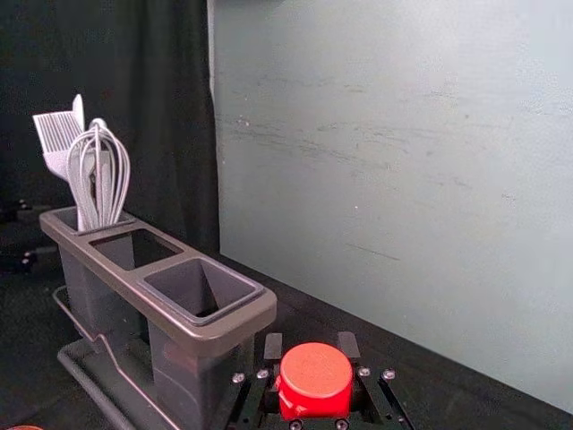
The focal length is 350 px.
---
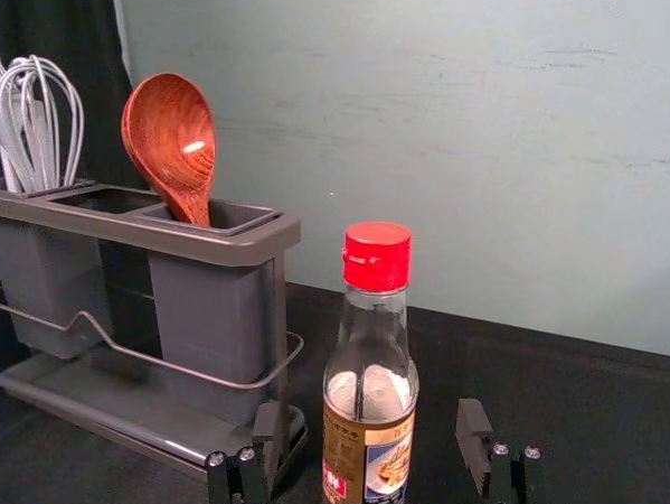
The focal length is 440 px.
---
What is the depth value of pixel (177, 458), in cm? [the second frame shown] 28.2 centimeters.
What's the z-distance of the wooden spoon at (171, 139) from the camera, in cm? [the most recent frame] 26.1 centimeters.
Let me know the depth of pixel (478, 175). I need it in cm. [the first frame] 61.7 centimeters.
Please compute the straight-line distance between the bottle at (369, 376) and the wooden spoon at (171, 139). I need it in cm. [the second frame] 17.8 centimeters.
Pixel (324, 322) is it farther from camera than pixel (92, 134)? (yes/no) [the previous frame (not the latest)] Yes.
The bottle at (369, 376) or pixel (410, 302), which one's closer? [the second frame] The bottle at (369, 376).
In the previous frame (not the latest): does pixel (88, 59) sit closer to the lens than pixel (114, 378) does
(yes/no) No.
